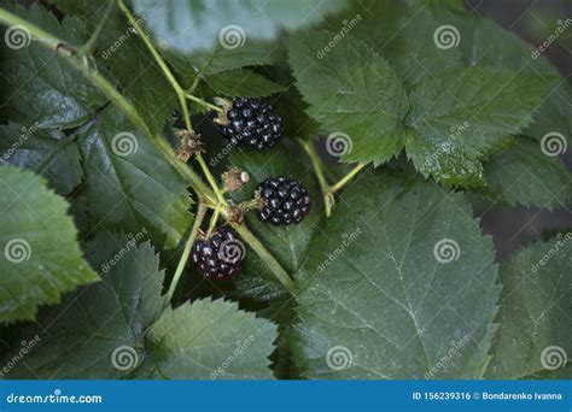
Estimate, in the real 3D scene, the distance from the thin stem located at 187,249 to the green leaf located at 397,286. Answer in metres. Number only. 0.075
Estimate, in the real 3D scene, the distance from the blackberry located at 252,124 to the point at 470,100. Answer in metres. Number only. 0.079
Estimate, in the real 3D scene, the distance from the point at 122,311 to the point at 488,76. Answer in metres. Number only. 0.155
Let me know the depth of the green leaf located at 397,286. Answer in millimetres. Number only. 462
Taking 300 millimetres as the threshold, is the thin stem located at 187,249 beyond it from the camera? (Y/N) Y
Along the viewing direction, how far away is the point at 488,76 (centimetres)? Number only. 47.1
